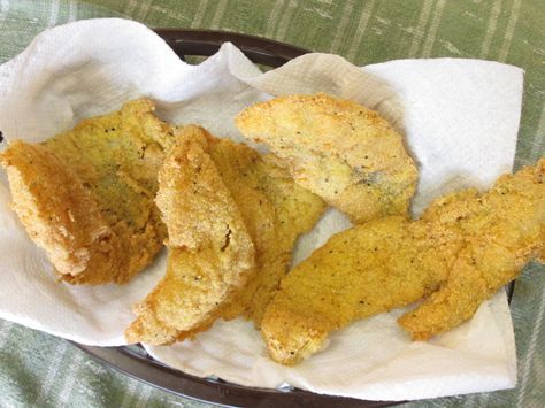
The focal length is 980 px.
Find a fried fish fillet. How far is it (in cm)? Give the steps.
Position in the image: (190, 222)
Edge pixels: (178, 339), (254, 153)
Size in pixels = √((254 - 178)² + (339 - 153)²) = 201 px
Physical size ≈ 11.5 cm
Depth = focal length · physical size / size in pixels = 980 · 11.5 / 201 = 56.1 cm
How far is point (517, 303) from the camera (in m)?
0.641
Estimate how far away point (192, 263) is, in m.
0.531
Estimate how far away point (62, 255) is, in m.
0.534
